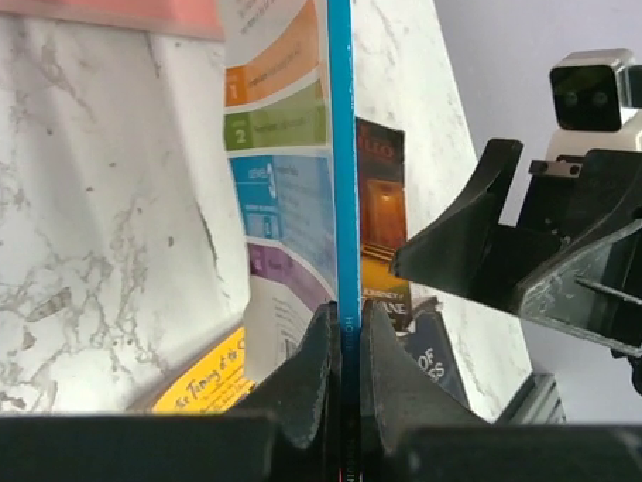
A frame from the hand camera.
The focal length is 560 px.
Question: Determine the distance from point column 553, row 300 to point column 407, row 170.
(A) 41.1 cm
(B) 67.1 cm
(C) 25.2 cm
Answer: (A) 41.1 cm

Question: I'm checking: point column 146, row 101 further than 90 cm from the camera?
(A) No
(B) Yes
Answer: (A) No

Question: Say which is more distant from the camera: point column 407, row 170 or point column 14, row 301.
(A) point column 407, row 170
(B) point column 14, row 301
Answer: (A) point column 407, row 170

Question: Next: point column 553, row 300 or point column 613, row 109, which is closer to the camera?
(A) point column 553, row 300
(B) point column 613, row 109
Answer: (A) point column 553, row 300

Question: Point column 35, row 115 is how far from the camera?
(A) 48.2 cm
(B) 73.5 cm
(C) 31.7 cm
(D) 20.8 cm
Answer: (C) 31.7 cm

Question: How far away from the viewer does point column 517, row 250 sit?
(A) 17.5 cm
(B) 31.1 cm
Answer: (B) 31.1 cm

Question: dist point column 146, row 101 to point column 613, row 109?
(A) 45.8 cm
(B) 18.3 cm
(C) 28.9 cm
(D) 72.5 cm
Answer: (C) 28.9 cm

